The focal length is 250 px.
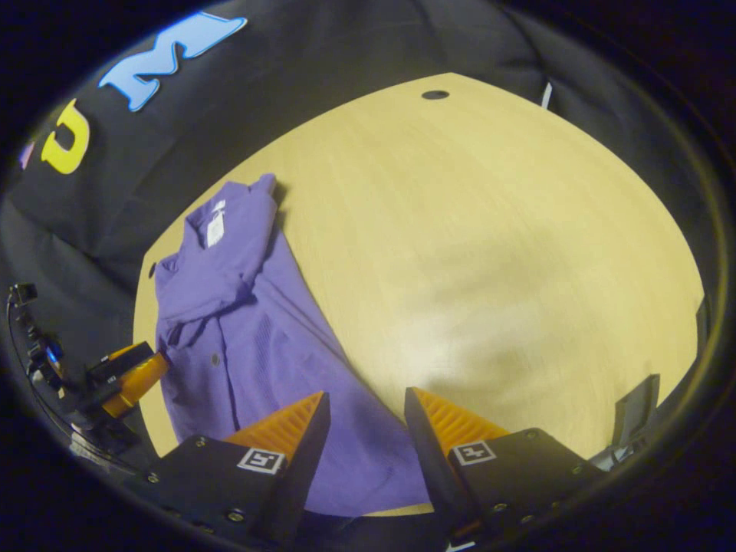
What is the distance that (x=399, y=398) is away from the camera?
0.674ft

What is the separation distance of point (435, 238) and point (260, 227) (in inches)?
9.37

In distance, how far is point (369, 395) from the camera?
21.0cm

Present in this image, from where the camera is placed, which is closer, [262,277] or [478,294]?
[478,294]

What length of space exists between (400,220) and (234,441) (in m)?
0.280

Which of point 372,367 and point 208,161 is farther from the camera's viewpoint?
point 208,161

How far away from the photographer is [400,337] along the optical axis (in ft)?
0.762

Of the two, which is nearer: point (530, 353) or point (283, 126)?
point (530, 353)

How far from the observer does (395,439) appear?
181mm

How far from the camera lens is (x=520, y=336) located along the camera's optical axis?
7.34 inches

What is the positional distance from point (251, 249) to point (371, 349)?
22.7 cm

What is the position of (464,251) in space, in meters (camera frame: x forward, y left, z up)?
(0.240, -0.097, 0.029)

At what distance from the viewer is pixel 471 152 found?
28.7 cm

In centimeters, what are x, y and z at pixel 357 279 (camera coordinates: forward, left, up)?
(28.0, 1.1, -0.4)

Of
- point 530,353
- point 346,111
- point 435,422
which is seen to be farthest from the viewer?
point 346,111

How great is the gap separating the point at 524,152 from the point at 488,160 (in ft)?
0.198

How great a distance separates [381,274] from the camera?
0.270 metres

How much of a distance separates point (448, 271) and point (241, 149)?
619 mm

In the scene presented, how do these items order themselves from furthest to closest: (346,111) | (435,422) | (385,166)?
1. (346,111)
2. (385,166)
3. (435,422)

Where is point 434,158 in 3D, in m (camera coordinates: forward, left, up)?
(0.308, -0.093, 0.186)

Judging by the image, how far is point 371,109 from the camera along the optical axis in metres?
0.447

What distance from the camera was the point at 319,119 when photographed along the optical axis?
51.0 cm

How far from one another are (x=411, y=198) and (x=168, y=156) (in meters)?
0.646
